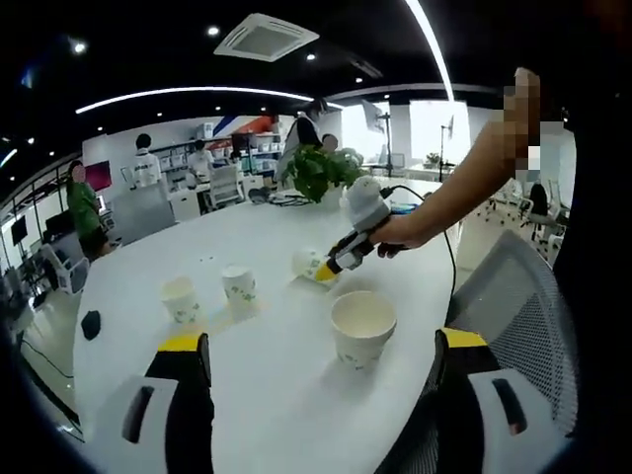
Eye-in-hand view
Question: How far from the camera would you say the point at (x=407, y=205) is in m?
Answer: Maybe 0.86 m.

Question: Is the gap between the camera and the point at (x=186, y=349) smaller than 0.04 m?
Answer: No.

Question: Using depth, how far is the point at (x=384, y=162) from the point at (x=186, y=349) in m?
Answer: Around 2.50 m, point to point.

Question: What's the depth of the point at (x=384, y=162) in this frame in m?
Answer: Looks like 2.26 m.

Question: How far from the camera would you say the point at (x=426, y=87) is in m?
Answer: About 3.56 m.

